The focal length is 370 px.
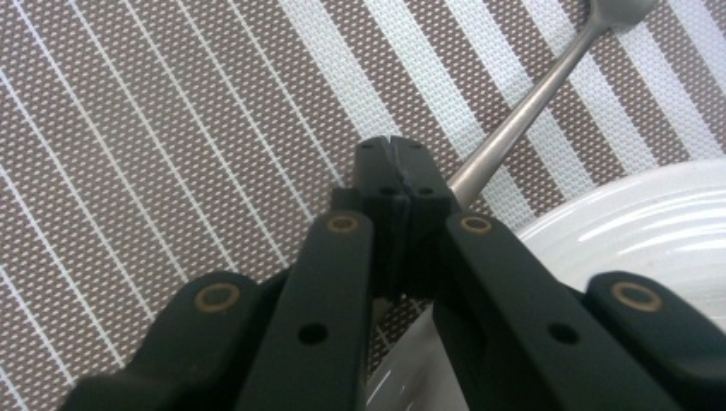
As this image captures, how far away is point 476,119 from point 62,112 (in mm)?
119

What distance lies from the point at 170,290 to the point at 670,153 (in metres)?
0.160

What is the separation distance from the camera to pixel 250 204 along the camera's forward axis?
10.6cm

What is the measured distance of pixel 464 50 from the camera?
11.6cm

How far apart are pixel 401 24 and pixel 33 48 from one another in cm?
10.5

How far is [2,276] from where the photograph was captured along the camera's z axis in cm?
9.7

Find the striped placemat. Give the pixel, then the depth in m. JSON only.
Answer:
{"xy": [172, 129], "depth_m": 0.105}

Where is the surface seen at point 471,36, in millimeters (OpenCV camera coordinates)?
(34, -53, 116)

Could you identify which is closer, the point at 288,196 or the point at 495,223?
the point at 495,223

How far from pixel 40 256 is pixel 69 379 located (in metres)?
0.034

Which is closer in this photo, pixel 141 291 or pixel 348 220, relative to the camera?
pixel 348 220

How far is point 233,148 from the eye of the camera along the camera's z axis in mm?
106

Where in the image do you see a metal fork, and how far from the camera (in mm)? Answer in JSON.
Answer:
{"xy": [523, 107], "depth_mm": 115}

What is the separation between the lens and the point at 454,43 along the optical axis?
0.116 metres

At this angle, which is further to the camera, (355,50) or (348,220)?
(355,50)

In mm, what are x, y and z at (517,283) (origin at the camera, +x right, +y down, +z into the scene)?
(26, 13, 63)

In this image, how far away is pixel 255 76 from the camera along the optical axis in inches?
4.27

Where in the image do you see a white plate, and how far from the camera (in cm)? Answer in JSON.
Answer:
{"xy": [651, 232], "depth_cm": 7.9}

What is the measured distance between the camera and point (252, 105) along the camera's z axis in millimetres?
108

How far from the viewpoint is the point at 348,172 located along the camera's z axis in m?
0.110
